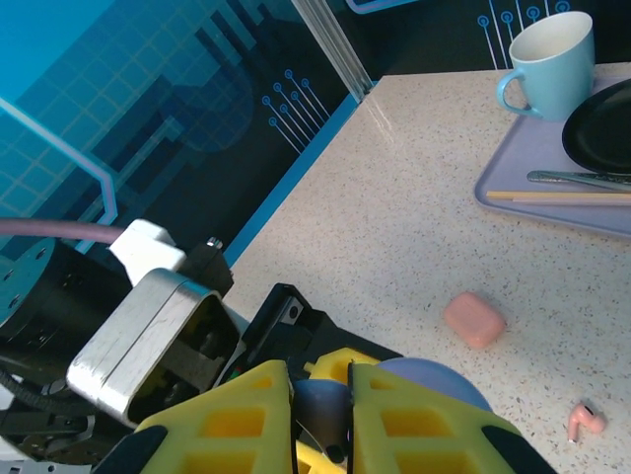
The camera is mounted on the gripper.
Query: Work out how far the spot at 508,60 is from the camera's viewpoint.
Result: In this image, the depth of the spot at 508,60 is roughly 60.0 cm.
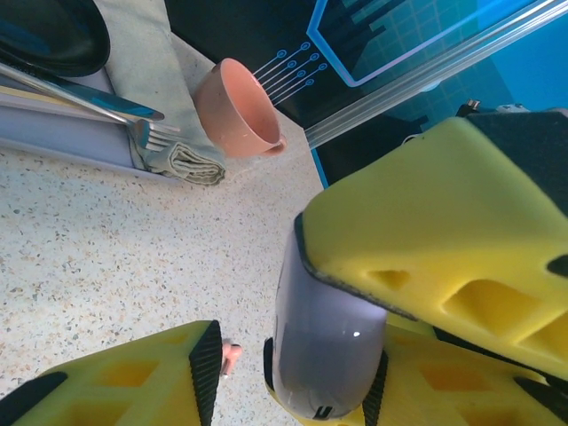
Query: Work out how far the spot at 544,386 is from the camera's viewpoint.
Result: In this image, the depth of the spot at 544,386 is roughly 6.0 cm.
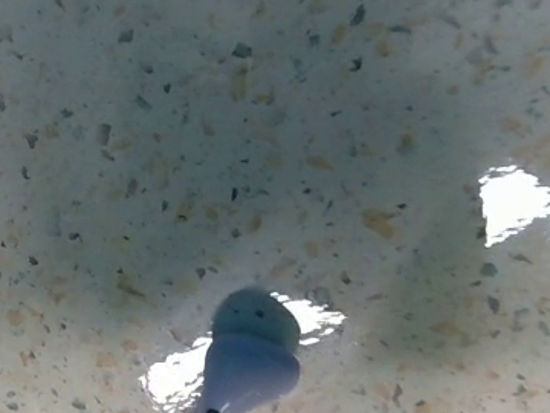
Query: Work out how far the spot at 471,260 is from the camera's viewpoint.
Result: In this image, the depth of the spot at 471,260 is roughly 9.9 cm.
